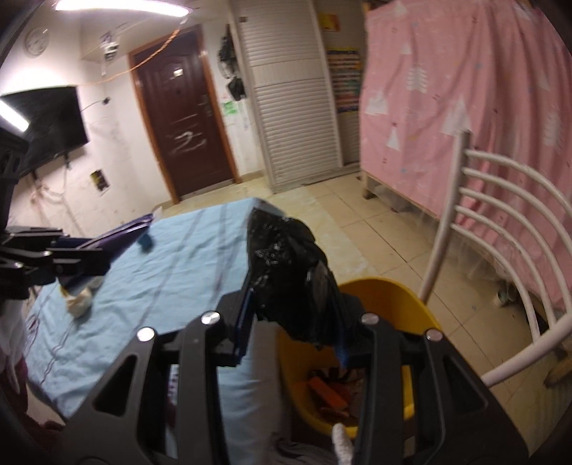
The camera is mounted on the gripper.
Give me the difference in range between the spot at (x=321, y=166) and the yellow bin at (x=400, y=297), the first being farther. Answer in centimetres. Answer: 184.1 cm.
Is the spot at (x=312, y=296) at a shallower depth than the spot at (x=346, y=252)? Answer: Yes.
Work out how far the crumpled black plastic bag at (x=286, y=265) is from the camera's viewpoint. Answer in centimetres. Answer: 9.4 cm.
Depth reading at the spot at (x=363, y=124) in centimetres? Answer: 142.1 cm.
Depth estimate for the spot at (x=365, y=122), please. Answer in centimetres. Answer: 138.5 cm.
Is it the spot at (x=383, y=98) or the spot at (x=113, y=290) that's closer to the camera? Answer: The spot at (x=113, y=290).
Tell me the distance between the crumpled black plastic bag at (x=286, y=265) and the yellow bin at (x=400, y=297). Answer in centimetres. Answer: 28.0 cm.
